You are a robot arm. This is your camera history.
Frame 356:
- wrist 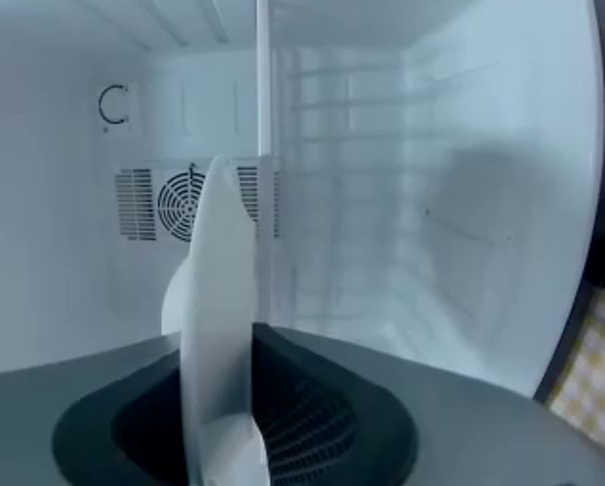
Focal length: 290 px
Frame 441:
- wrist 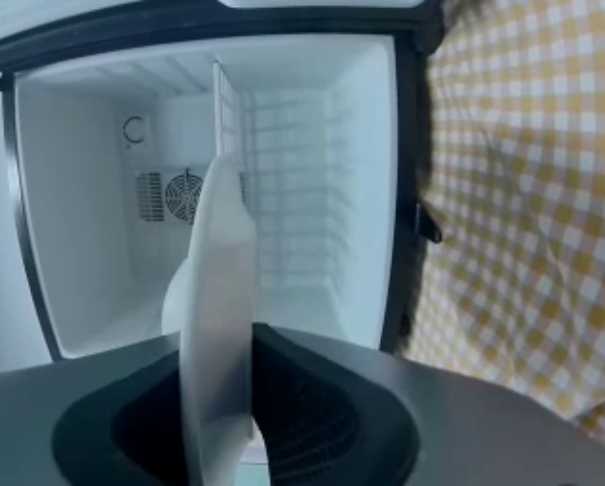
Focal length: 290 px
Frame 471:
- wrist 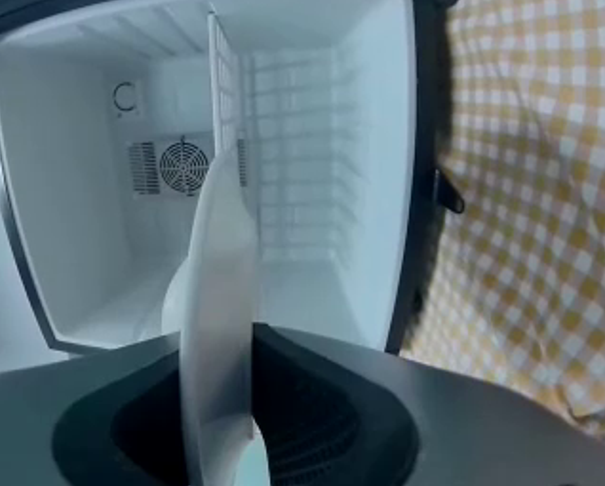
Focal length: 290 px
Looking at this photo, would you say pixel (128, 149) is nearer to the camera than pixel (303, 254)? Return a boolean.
true

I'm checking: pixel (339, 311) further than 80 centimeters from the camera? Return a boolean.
false

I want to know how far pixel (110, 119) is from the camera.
approx. 35.9 centimeters

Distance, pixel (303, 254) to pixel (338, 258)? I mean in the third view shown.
approx. 5.7 centimeters

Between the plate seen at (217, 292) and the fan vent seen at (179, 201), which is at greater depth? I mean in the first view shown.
the fan vent

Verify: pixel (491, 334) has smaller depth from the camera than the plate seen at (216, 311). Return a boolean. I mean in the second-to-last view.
false

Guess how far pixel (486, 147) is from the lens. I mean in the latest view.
approx. 21.1 centimeters

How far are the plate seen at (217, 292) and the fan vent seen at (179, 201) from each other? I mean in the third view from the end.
approx. 23.2 centimeters

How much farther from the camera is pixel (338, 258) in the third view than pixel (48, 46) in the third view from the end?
34.0 centimeters

